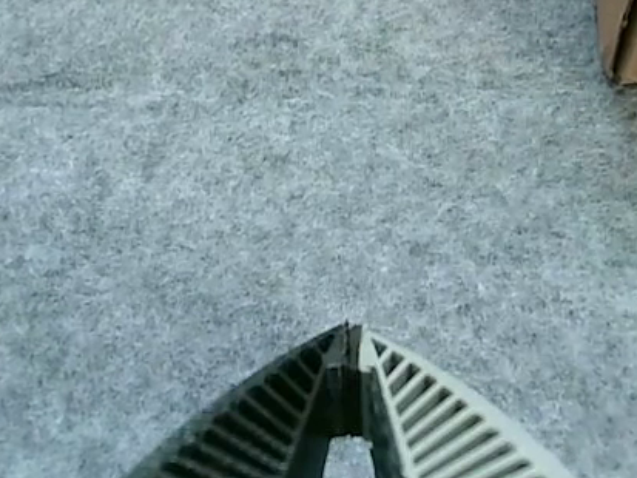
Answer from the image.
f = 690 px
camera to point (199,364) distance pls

Roughly 165 mm from the viewpoint.

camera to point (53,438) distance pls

Roughly 166 mm from the viewpoint.

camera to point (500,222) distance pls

Roughly 161 mm from the viewpoint.

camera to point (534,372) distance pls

Roughly 148 mm from the viewpoint.

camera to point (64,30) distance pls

Roughly 210 mm from the viewpoint.

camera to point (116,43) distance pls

Roughly 204 mm from the viewpoint.

